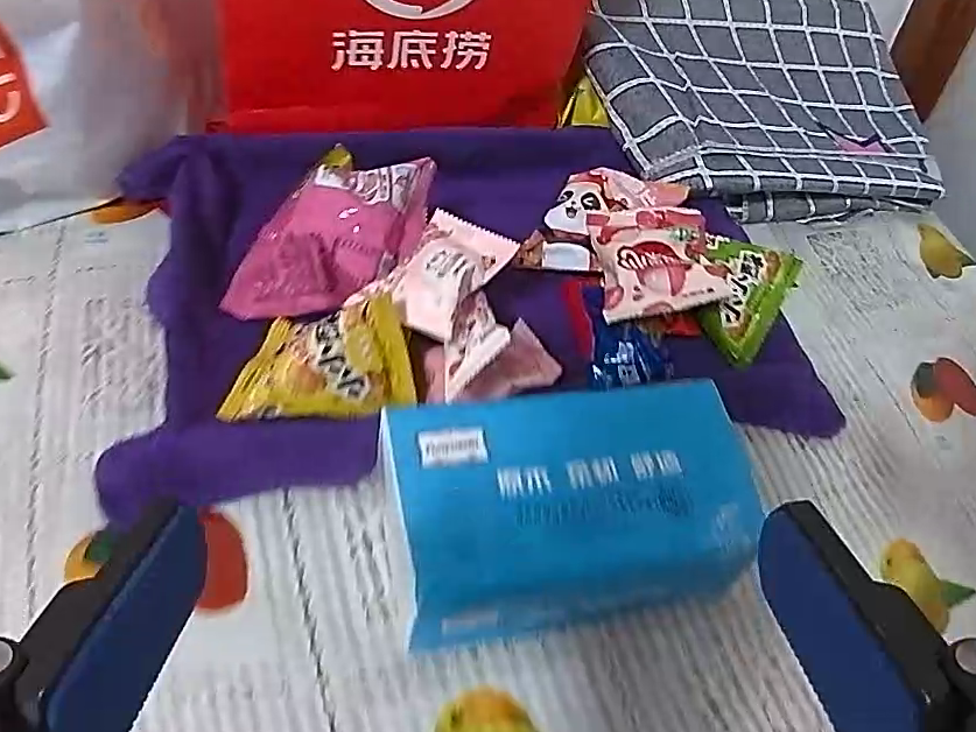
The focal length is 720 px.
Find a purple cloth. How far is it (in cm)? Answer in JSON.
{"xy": [216, 315], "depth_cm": 34.6}
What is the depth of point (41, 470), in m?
0.286
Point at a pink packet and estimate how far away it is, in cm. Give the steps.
Pixel: (320, 246)
Edges: (271, 317), (406, 162)
Apparent size = sqrt((406 - 271)^2 + (317 - 162)^2) = 206 px
Actual size ≈ 10.5 cm
Depth = focal length * actual size / apparent size = 720 * 10.5 / 206 = 36.7 cm
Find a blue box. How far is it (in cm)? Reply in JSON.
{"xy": [571, 508], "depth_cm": 26.3}
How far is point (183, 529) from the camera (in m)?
0.100
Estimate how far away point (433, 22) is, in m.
0.395
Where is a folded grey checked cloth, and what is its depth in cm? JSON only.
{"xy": [764, 83], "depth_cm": 52.9}
